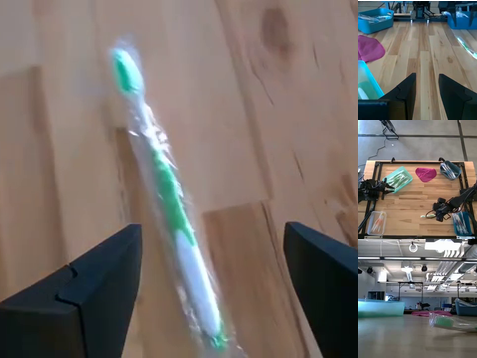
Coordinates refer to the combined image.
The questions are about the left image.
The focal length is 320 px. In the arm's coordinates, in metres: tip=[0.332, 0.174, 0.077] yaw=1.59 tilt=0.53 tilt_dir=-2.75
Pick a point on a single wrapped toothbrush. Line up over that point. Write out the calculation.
Single wrapped toothbrush: at (167, 203)
Spot straight below the gripper: (235, 229)
Error right in the picture ~ -0.041 m
Error up in the picture ~ 0.015 m
Picture right, in the arm's axes = (cos(yaw), sin(yaw)) = (cos(1.59), sin(1.59)) = (-0.019, 1.000)
Picture up, in the arm's axes = (-sin(yaw), cos(yaw)) = (-1.000, -0.019)
Move = error right * picture right + error up * picture up = -0.041 * (-0.019, 1.000) + 0.015 * (-1.000, -0.019) = (-0.014, -0.041) m
New position = tip + move = (0.332, 0.174) + (-0.014, -0.041) = (0.318, 0.133) m
Length of the move = sqrt((-0.014)**2 + (-0.041)**2) = 0.043 m
Already lined up (within 0.02 m)? 0.043 >= 0.02, so no
